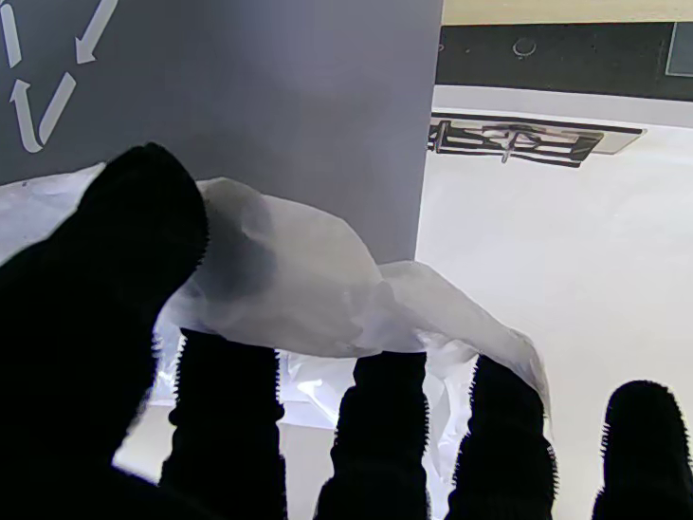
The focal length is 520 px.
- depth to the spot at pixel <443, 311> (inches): 4.9
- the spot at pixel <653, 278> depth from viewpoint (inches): 20.2
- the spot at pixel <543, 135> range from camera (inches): 21.6
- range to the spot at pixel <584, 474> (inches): 20.2
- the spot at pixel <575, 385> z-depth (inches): 20.7
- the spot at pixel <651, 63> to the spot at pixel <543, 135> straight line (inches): 4.6
